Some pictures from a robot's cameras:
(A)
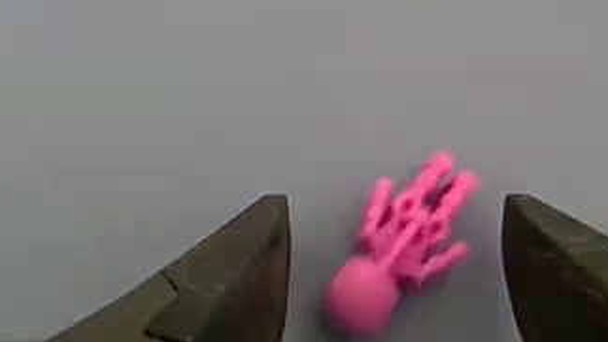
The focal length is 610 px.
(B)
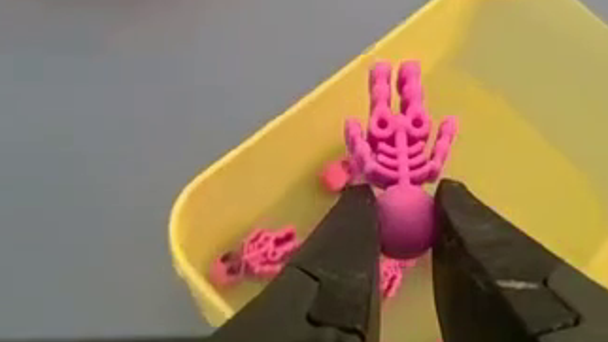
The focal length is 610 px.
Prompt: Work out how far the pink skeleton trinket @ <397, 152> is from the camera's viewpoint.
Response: Roughly 11.1 centimeters.

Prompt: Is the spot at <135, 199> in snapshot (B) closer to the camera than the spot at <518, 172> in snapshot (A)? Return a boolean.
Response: False

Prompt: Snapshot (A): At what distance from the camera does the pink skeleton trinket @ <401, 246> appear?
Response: Roughly 10.6 centimeters.

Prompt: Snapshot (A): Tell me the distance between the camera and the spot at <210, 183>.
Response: Roughly 12.3 centimeters.

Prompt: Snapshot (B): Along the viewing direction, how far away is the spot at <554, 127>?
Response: Roughly 27.6 centimeters.

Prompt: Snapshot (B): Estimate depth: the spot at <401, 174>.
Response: Roughly 10.7 centimeters.

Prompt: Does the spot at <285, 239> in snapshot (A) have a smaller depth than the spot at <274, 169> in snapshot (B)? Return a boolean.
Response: True

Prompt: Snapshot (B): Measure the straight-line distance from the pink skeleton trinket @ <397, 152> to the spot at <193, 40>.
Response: Roughly 18.5 centimeters.

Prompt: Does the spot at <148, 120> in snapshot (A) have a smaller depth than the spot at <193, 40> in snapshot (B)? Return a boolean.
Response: True

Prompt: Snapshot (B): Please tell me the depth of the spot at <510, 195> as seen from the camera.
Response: Roughly 26.8 centimeters.

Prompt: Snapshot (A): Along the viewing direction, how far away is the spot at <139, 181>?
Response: Roughly 12.3 centimeters.

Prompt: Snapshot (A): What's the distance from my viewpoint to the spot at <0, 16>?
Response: Roughly 13.5 centimeters.

